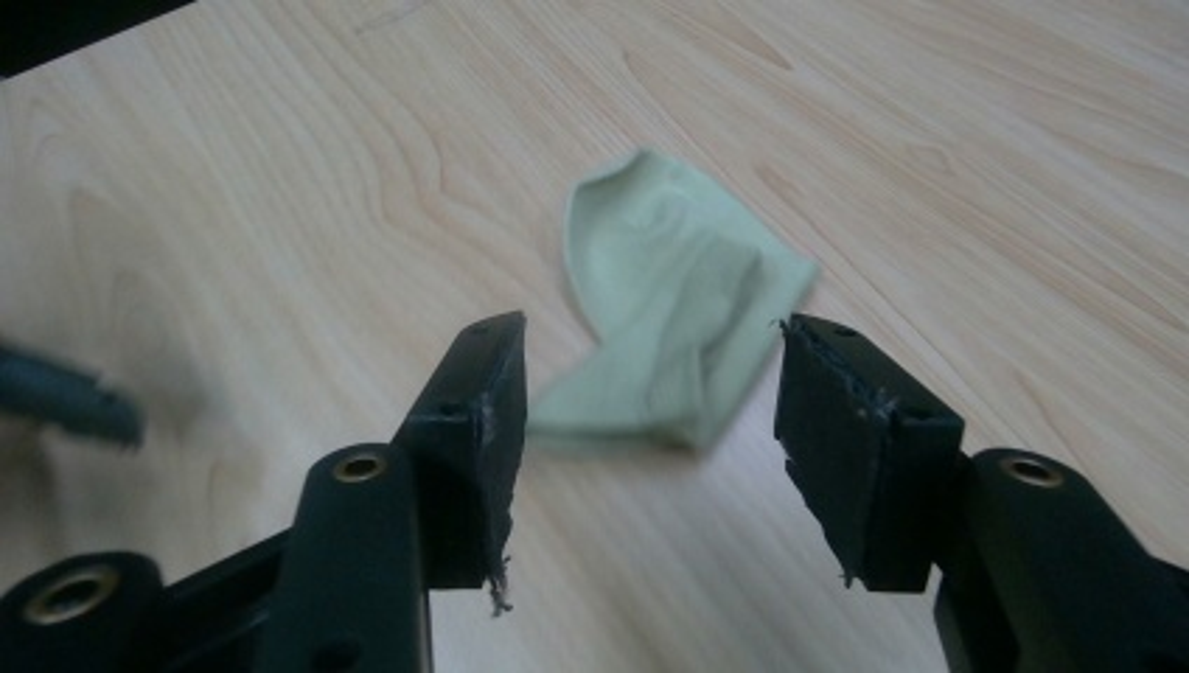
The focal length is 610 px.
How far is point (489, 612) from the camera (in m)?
0.171
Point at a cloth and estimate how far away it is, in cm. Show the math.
Position in the image: (688, 279)
Edges: (572, 288), (771, 324)
Span in pixels = √((771 − 572)² + (324 − 288)²) = 202 px
True span ≈ 7.0 cm
Depth = focal length × true span ÷ span in pixels = 610 × 7.0 ÷ 202 = 21.1 cm
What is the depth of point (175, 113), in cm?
27.6
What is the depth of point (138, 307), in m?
0.226
